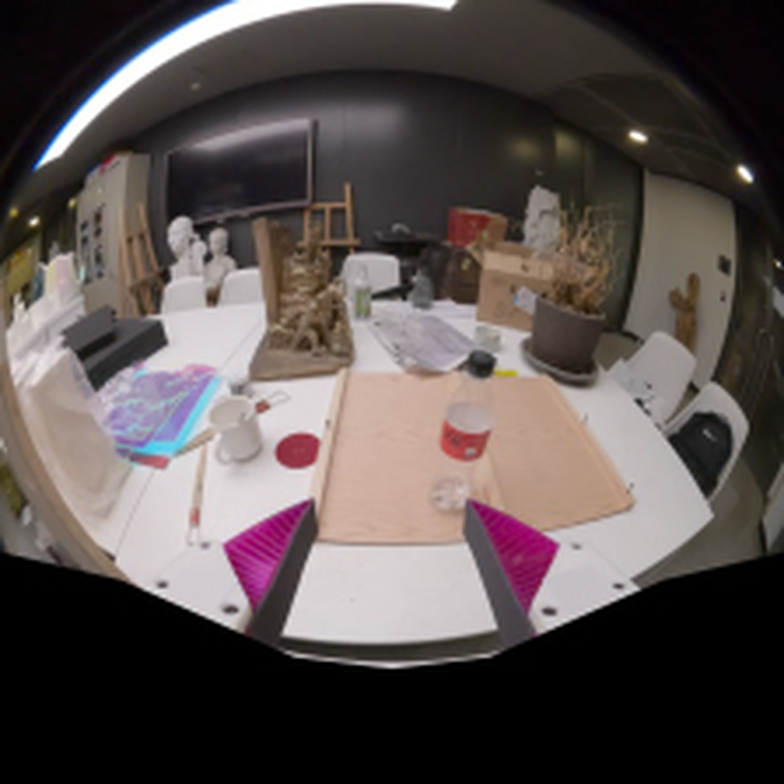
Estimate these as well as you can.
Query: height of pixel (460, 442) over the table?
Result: 149 millimeters
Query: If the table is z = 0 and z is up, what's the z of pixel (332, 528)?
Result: 0 millimeters
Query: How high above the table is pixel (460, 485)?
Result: 73 millimeters
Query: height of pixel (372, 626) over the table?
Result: 0 millimeters
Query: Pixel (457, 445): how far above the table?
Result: 144 millimeters
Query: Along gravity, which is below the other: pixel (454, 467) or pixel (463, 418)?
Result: Pixel (454, 467)
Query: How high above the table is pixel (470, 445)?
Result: 147 millimeters
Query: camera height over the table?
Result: 383 millimeters
